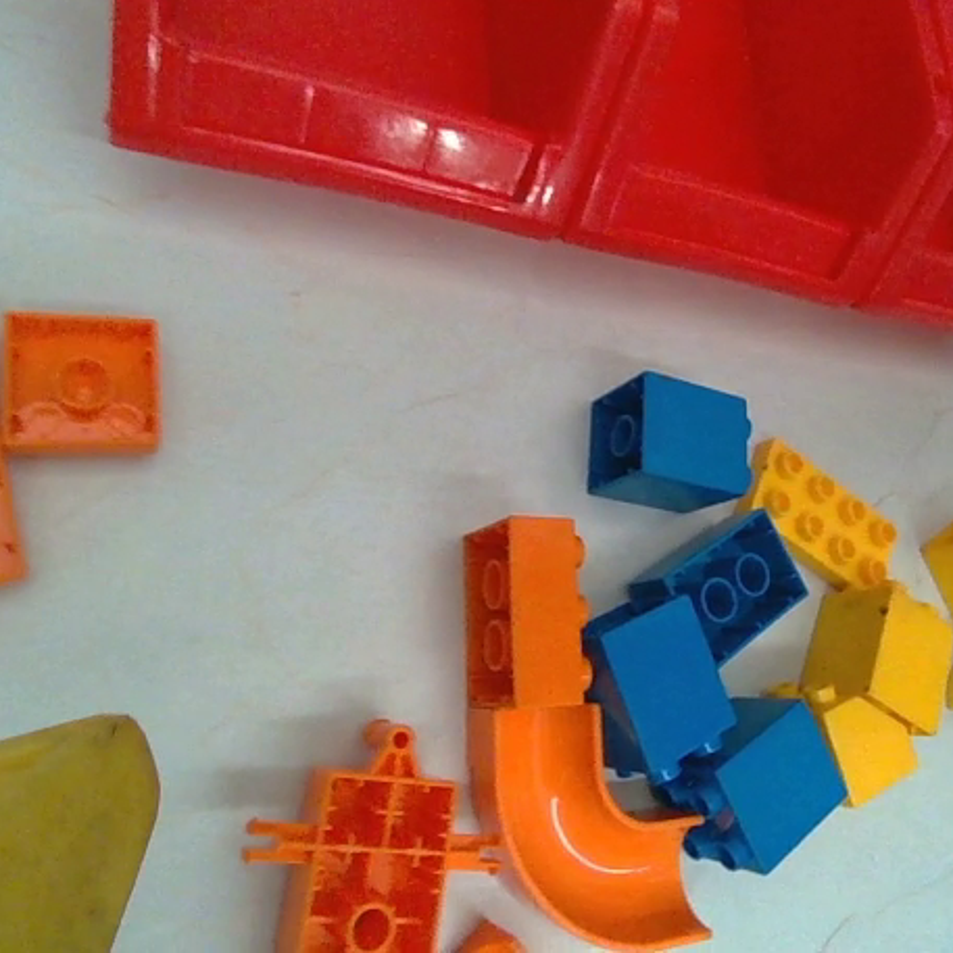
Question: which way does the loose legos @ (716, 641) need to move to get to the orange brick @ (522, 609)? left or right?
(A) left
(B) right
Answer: (A)

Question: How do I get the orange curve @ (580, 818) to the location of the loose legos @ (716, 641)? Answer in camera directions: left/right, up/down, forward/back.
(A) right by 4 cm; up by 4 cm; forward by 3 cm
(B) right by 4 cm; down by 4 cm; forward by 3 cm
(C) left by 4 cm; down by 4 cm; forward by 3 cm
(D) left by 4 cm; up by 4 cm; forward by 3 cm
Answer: (A)

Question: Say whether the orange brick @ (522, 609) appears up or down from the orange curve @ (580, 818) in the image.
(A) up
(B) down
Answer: (A)

